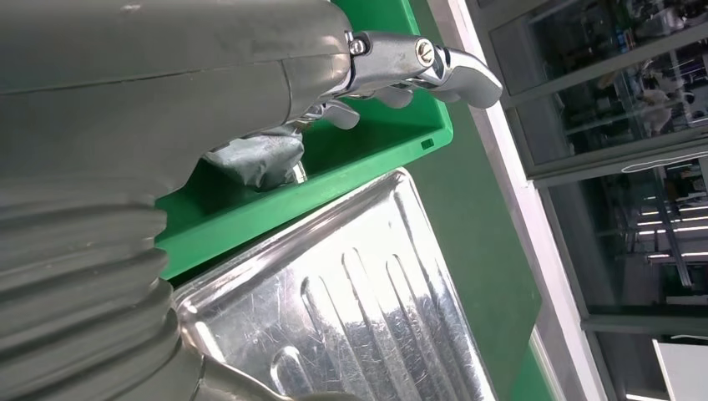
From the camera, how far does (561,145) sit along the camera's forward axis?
9.651 ft

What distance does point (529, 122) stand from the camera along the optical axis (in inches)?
113.14

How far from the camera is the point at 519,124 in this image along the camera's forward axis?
2.850 meters

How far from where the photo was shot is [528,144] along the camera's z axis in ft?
9.414

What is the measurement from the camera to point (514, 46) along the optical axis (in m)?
2.781

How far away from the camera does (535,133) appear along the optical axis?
288.8 centimetres

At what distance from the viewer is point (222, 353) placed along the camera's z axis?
0.183 metres

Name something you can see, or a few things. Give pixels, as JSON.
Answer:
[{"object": "parcel", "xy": [259, 159]}, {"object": "tray", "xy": [367, 317]}, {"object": "box wall", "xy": [367, 159]}]
